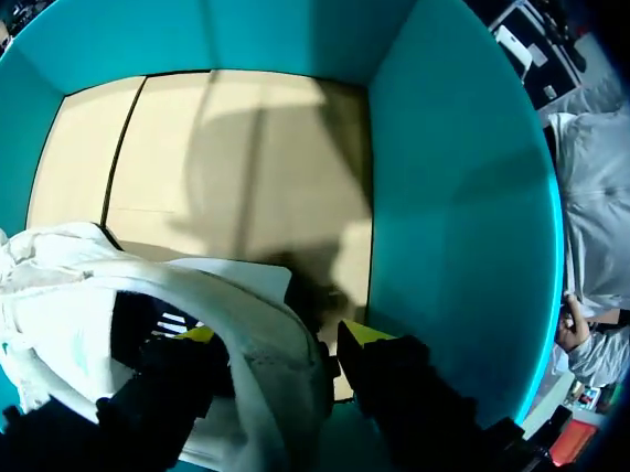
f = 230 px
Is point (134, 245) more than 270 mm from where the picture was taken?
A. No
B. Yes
A
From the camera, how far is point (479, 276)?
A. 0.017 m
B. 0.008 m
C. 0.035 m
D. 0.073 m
D
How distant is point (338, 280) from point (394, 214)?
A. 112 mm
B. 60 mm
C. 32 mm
B
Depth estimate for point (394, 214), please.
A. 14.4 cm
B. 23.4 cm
A
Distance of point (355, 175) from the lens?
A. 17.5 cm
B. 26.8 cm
A
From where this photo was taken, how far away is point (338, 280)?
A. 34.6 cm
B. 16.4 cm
B
